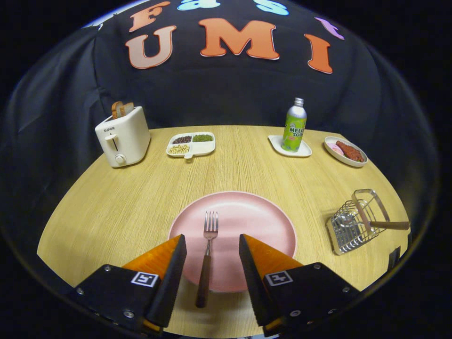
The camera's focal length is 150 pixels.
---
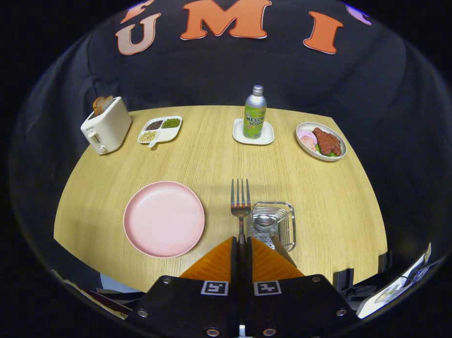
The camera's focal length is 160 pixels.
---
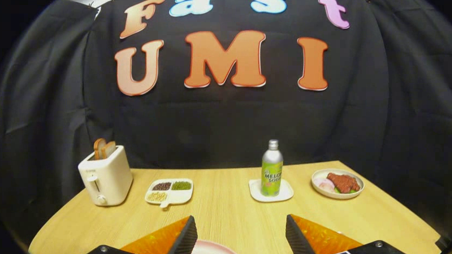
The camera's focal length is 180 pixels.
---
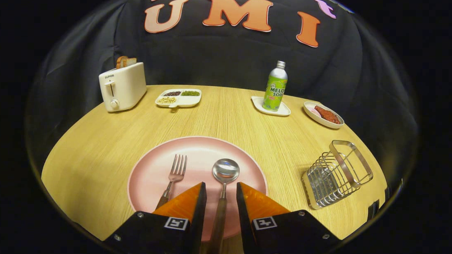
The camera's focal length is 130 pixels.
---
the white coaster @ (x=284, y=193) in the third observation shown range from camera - 48.5 cm.
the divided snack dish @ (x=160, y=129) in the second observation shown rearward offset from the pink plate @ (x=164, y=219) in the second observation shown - 19.9 cm.
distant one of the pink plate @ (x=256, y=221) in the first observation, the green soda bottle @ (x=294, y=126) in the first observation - The green soda bottle.
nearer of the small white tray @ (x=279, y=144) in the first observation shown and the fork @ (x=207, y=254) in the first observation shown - The fork.
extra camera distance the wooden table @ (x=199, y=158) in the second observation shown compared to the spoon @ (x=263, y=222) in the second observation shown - 15.1 cm.
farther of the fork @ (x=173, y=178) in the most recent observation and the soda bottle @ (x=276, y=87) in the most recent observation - The soda bottle.
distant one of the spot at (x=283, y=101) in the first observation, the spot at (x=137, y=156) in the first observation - The spot at (x=283, y=101) in the first observation.
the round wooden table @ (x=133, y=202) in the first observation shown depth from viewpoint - 28.9 cm.
